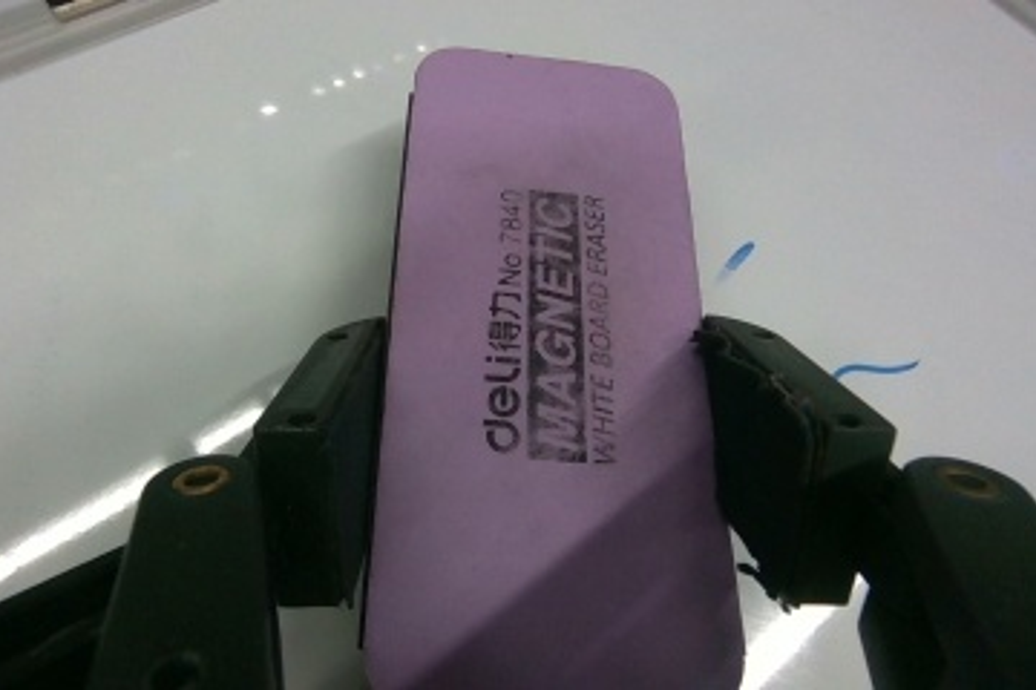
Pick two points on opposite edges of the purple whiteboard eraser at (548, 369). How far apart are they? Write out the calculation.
Actual span ≈ 4.4 cm
Opposite edges: (389, 369), (700, 369)
Apparent span = 700 - 389 = 311 px
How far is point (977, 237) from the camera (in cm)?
15.3
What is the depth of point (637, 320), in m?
0.092
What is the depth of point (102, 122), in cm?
13.7
